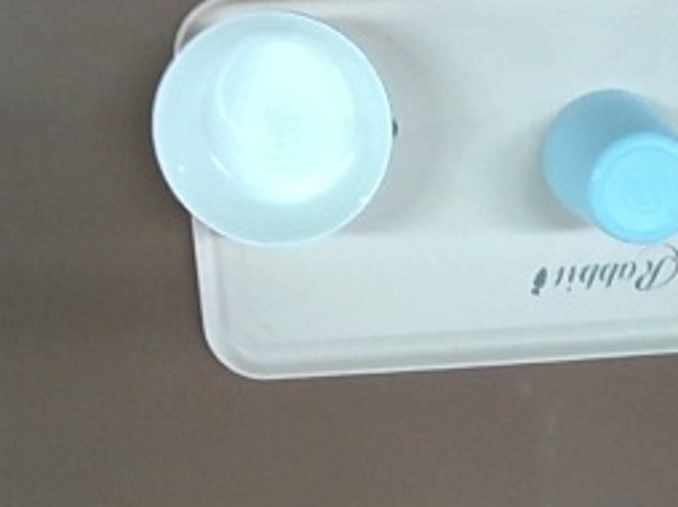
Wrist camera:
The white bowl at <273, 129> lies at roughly 553 mm from the camera.
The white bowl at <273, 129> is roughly 120 mm across.
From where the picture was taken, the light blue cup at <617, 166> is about 495 mm away.
